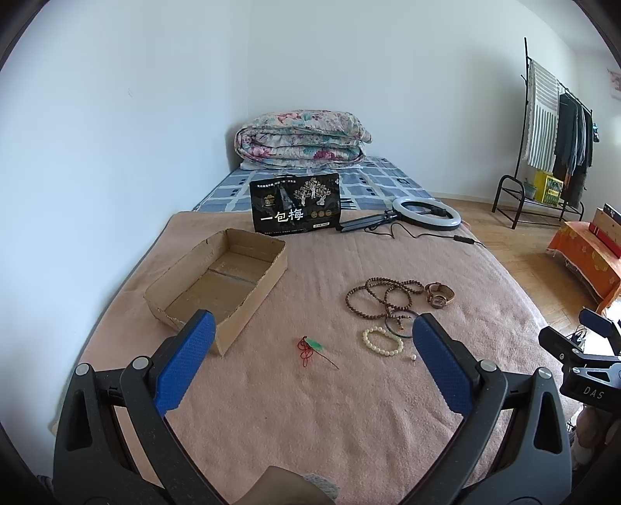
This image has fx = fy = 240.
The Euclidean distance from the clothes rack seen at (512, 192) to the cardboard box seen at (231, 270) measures two hundred twenty-two centimetres.
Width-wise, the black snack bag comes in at fifteen centimetres.
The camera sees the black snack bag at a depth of sixty centimetres.
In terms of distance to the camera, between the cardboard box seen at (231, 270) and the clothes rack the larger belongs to the clothes rack.
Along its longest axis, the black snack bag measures twenty-three centimetres.
